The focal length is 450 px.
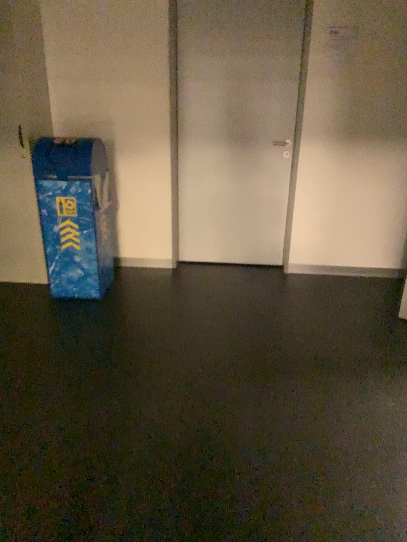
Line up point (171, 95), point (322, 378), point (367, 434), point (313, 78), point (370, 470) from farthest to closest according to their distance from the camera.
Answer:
point (171, 95) > point (313, 78) > point (322, 378) > point (367, 434) > point (370, 470)

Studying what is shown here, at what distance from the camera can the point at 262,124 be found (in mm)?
3436

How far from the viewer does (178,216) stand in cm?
379

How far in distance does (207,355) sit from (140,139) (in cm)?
175

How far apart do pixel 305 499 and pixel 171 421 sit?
2.20 ft

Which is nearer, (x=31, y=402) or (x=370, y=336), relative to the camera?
(x=31, y=402)

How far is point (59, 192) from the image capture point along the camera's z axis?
9.74ft

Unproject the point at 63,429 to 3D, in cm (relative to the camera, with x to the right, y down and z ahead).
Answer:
(-62, 73, 202)

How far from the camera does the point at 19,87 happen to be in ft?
9.92

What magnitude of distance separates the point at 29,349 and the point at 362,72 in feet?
9.27

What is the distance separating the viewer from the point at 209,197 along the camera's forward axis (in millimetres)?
3697

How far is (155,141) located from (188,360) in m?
1.72

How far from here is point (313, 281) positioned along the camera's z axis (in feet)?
11.7

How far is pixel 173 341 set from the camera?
275 centimetres

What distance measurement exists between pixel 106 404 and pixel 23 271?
1671mm

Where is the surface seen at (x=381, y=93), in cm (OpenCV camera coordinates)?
(125, -120, 317)

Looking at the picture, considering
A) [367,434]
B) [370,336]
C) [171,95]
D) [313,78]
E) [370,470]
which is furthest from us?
[171,95]

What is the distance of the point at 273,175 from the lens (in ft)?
11.7

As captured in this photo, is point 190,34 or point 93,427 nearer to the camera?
point 93,427

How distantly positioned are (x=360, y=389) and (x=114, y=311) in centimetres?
163

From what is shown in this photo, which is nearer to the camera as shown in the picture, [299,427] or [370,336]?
[299,427]

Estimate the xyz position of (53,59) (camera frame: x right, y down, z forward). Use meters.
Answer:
(-1.06, -1.46, 3.22)

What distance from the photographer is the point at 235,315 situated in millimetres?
3053
